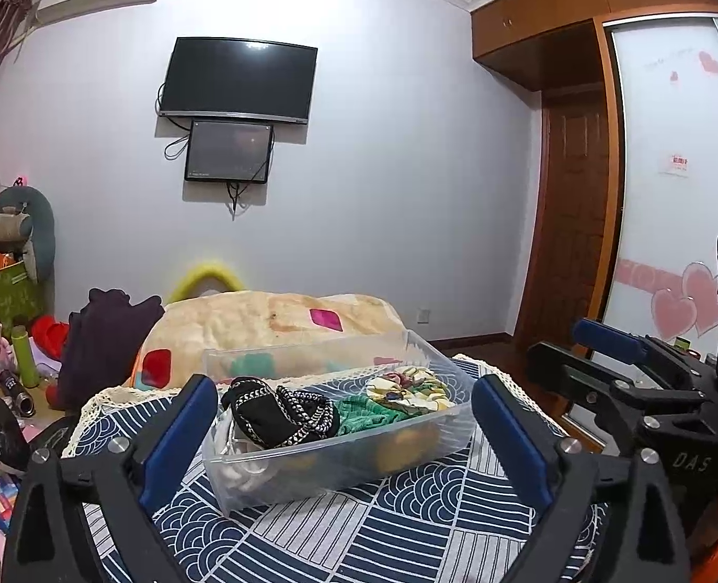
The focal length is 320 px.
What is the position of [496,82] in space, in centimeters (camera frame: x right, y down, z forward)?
(99.6, -147.5, 178.1)

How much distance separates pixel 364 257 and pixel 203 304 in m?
1.086

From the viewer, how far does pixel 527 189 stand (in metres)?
2.119

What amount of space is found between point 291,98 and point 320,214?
0.610 metres

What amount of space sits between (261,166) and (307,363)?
123.6cm

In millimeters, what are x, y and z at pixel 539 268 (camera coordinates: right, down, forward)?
(1334, -167, 2098)

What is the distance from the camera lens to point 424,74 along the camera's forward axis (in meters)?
1.577

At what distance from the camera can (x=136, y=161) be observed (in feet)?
3.791

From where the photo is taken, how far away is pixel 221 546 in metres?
0.169

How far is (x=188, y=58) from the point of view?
104.9cm

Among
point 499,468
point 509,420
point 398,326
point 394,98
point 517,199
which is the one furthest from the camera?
point 517,199

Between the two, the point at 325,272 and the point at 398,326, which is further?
the point at 325,272

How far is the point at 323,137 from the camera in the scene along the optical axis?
148.2 cm

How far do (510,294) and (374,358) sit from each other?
225.2 cm

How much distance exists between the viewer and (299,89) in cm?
130.7

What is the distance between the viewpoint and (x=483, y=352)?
2196 mm

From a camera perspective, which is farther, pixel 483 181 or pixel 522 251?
pixel 522 251

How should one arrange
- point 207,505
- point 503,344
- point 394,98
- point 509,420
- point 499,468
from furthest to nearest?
point 503,344
point 394,98
point 499,468
point 207,505
point 509,420

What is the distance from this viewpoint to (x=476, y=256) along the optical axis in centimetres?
207.2

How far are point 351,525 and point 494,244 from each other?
7.215 ft

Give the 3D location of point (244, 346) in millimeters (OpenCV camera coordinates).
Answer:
(-252, 122, 674)

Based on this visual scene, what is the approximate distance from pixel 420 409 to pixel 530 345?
7.544 feet

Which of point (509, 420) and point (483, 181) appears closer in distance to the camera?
point (509, 420)
